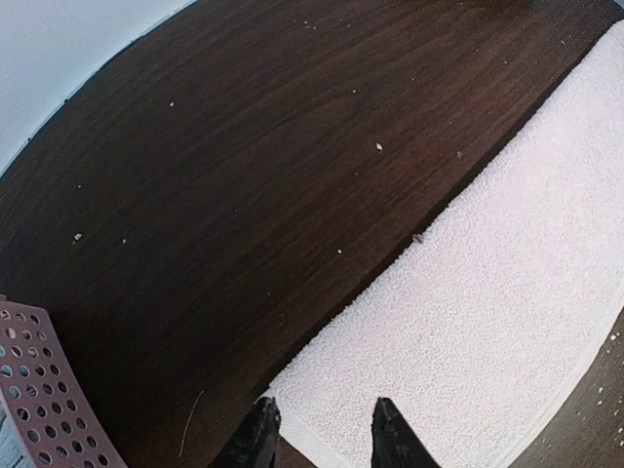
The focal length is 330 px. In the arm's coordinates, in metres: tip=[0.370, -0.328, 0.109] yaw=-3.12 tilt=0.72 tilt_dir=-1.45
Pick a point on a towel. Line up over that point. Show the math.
Towel: pixel (484, 326)
Going straight down, the gripper lands at: (337, 378)
Gap right in the picture ≈ 0.093 m
Gap up in the picture ≈ 0.029 m
Picture right, in the arm's axes = (cos(yaw), sin(yaw)) = (cos(-3.12), sin(-3.12)) = (-1.000, -0.022)
Picture up, in the arm's axes = (-sin(yaw), cos(yaw)) = (0.022, -1.000)
Move = gap right × picture right + gap up × picture up = 0.093 × (-1.000, -0.022) + 0.029 × (0.022, -1.000) = (-0.092, -0.031) m
Target = tip + move = (0.370, -0.328) + (-0.092, -0.031) = (0.278, -0.359) m
Length of the move = √((-0.092)² + (-0.031)²) = 0.097 m
Lined up already (within 0.02 m)? 0.097 ≥ 0.02, so no
